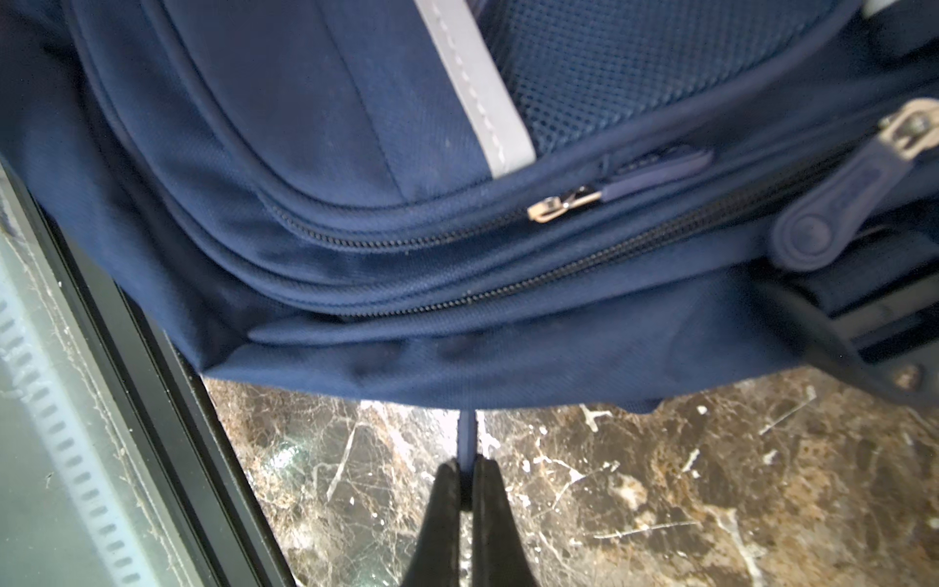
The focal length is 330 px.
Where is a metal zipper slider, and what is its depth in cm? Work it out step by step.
Pixel: (552, 206)
Opposite edges: (529, 217), (592, 190)
Size in pixels = sqrt((592 - 529)^2 + (217 - 190)^2) = 69 px
Physical size ≈ 1.6 cm
Distance = focal length * physical size / size in pixels = 330 * 1.6 / 69 = 7.7 cm
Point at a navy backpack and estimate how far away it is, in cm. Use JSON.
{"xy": [425, 202], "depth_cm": 7.4}
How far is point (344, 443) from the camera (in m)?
0.169
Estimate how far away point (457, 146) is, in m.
0.074
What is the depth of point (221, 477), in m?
0.189
